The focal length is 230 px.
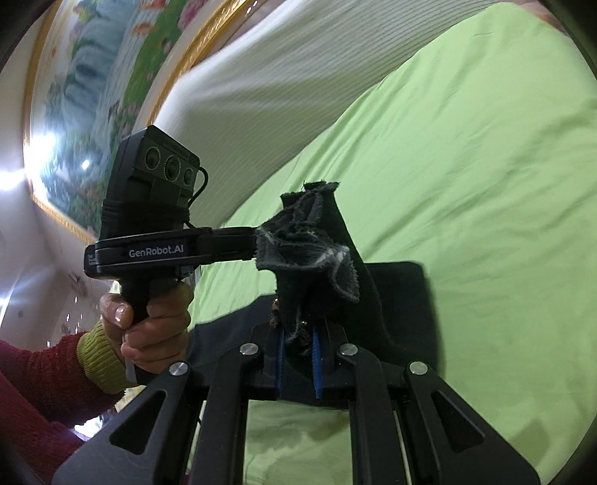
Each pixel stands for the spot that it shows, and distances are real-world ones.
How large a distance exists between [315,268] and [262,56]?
50.2 centimetres

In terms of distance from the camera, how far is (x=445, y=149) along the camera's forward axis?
8.38 inches

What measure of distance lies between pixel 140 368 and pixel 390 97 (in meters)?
0.53

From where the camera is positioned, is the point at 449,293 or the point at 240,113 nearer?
the point at 449,293

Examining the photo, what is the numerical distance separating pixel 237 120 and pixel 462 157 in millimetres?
469

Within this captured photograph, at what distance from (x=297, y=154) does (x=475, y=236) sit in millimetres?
458

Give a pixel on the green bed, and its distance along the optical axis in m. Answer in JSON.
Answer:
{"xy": [485, 168], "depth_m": 0.161}

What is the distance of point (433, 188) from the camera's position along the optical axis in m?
0.21

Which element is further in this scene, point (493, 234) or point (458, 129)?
point (458, 129)

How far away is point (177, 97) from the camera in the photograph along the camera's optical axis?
1.386 ft

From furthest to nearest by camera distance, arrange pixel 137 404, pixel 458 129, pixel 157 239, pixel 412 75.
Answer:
1. pixel 412 75
2. pixel 458 129
3. pixel 157 239
4. pixel 137 404

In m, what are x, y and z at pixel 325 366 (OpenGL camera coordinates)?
(0.010, -0.043, -0.073)

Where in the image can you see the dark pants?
(317, 243)

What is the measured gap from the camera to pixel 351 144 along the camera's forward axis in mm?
350

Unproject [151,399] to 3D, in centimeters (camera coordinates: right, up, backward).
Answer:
(-4.7, -4.9, -5.0)

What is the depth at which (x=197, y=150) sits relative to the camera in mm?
523

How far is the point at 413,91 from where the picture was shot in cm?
29.3

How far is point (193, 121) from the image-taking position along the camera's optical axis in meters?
0.46

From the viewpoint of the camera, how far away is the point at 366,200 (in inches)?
11.12
